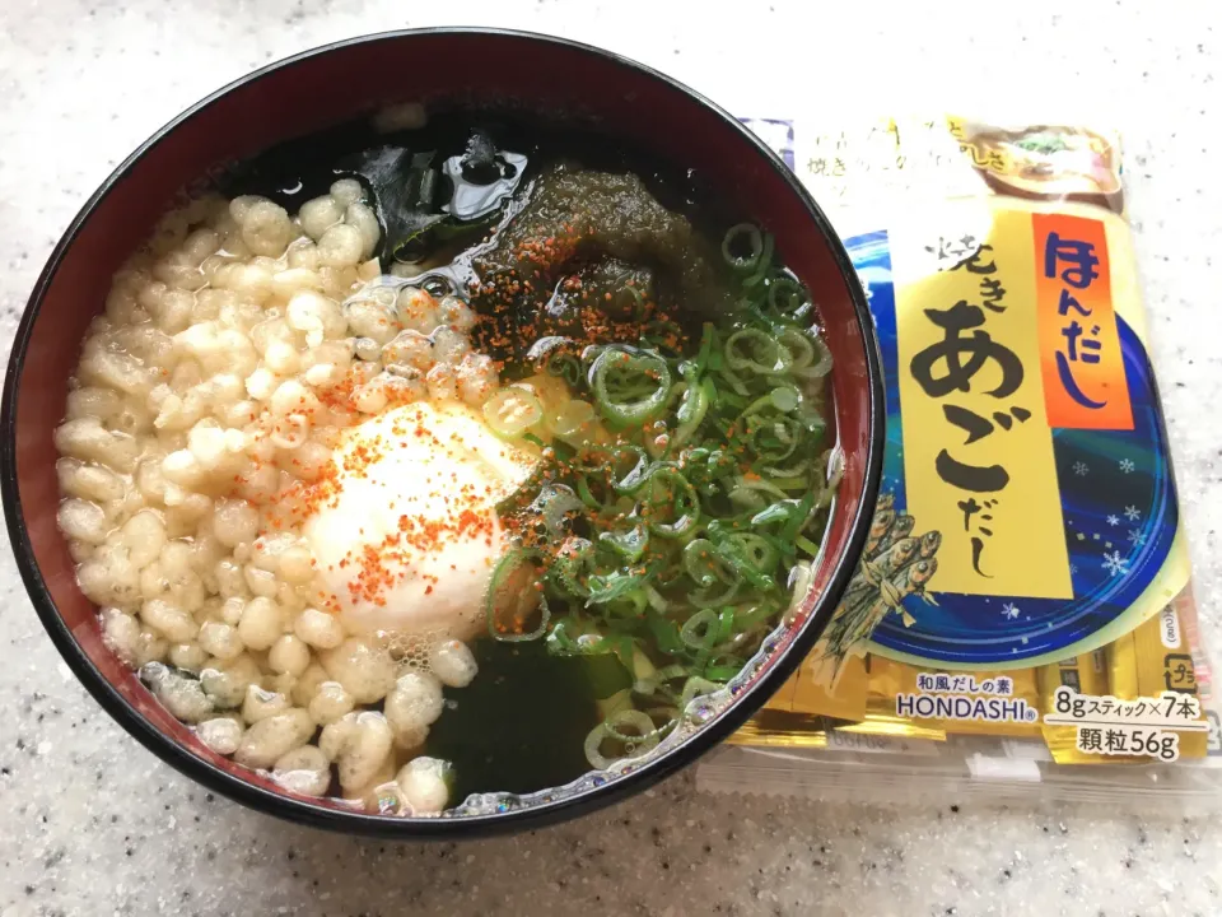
Quick check: the poached egg wider than 10 centimeters? Return JSON. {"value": false}
Quick check: the sliced green onion at pixel column 514, row 599 wider than 2.4 centimeters? Return JSON. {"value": false}
Estimate the true distance between the poached egg at pixel column 416, row 520 and the sliced green onion at pixel column 514, row 599. In cm, please. Return JSON. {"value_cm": 2.5}
